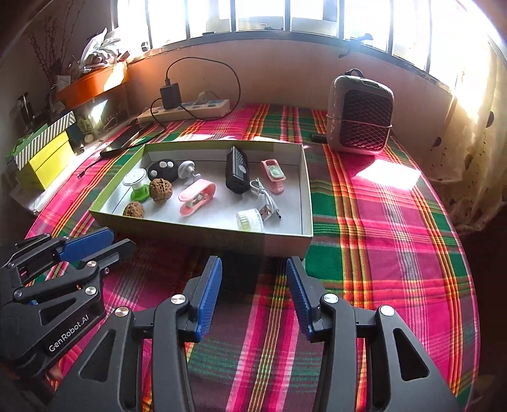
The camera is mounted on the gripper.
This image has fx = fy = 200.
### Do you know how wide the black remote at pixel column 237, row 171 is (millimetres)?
About 28 millimetres

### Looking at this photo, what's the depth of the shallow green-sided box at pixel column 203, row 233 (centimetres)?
About 15.7 centimetres

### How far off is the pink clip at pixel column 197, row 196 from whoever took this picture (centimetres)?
About 20.8 centimetres

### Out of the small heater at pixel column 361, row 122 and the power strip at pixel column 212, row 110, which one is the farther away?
The power strip

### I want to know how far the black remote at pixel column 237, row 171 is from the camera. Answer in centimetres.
About 21.3 centimetres

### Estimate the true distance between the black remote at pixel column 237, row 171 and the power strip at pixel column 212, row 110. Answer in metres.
About 0.279 metres

